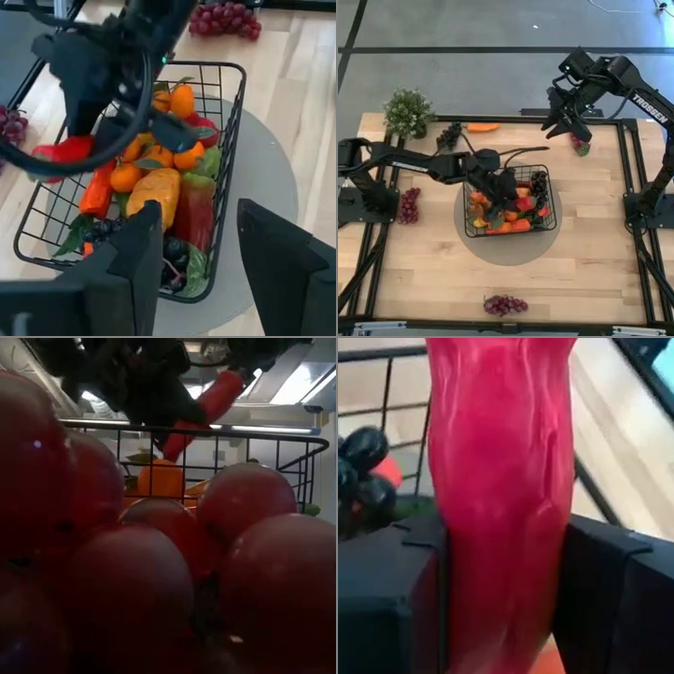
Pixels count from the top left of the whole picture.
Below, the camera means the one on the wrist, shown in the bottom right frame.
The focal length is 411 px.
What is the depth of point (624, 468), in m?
0.37
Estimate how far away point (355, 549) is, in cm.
6.5
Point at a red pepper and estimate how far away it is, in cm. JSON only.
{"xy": [505, 440], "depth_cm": 7.7}
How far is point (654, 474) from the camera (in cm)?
37.7
